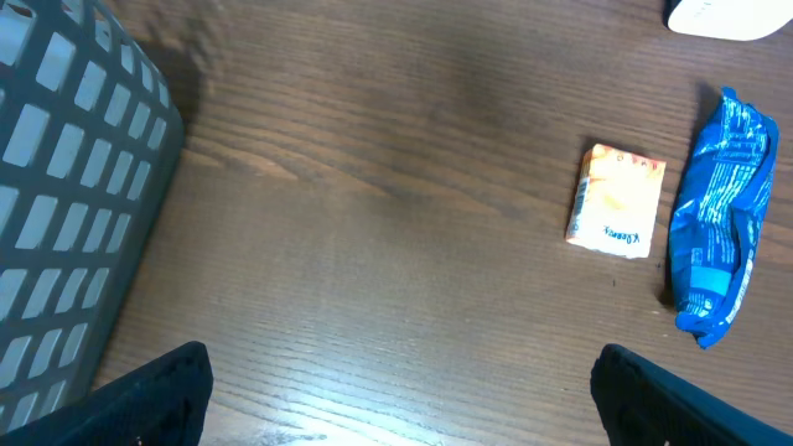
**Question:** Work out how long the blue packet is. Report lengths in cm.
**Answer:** 17 cm

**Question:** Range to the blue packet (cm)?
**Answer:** 30 cm

